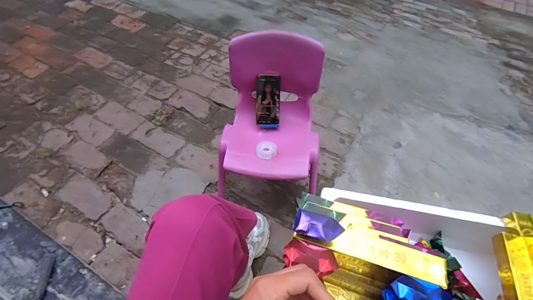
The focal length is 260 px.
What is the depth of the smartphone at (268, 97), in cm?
82.8
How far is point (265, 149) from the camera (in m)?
0.76
